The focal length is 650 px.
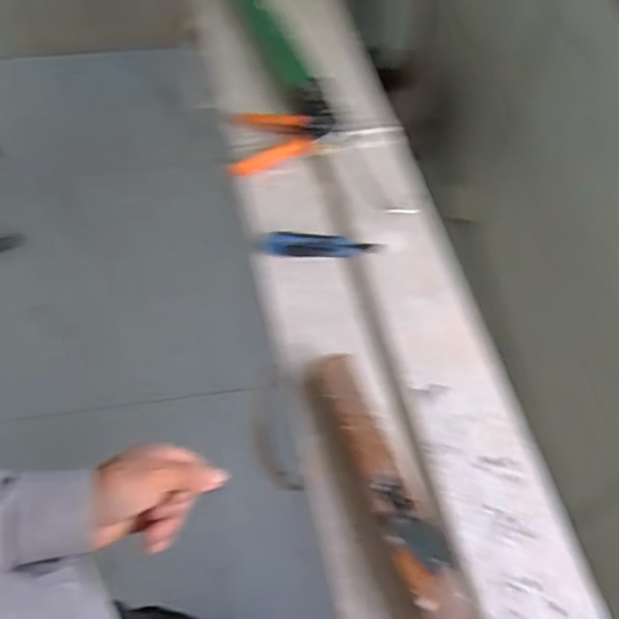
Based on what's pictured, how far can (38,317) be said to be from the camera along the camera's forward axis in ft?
5.793

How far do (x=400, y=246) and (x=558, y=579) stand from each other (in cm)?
45.9

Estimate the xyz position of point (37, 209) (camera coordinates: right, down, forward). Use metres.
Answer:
(-0.776, -0.290, 1.913)

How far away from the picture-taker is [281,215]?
0.962 m

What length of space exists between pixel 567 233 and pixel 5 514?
1.625 meters

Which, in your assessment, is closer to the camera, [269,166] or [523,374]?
[269,166]

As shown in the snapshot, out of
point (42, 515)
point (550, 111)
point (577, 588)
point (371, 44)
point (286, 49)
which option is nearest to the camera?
point (42, 515)

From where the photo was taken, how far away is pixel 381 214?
93.5 centimetres

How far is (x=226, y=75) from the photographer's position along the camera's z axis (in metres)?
1.328

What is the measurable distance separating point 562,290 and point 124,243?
1.242 m

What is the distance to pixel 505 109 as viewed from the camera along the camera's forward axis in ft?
5.543

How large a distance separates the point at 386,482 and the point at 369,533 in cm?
5.6

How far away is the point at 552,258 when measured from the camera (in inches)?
71.91

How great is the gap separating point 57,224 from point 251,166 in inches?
42.55

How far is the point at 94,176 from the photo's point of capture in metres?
1.915

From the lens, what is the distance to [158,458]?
1.893 ft

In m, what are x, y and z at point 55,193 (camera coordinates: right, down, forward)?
(-0.727, -0.336, 1.921)

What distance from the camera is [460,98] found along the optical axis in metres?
1.755

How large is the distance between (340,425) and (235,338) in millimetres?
1049

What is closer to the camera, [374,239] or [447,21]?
[374,239]

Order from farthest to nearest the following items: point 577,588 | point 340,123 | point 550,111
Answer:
1. point 550,111
2. point 340,123
3. point 577,588

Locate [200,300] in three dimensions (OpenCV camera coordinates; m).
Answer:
(-0.290, -0.027, 1.776)
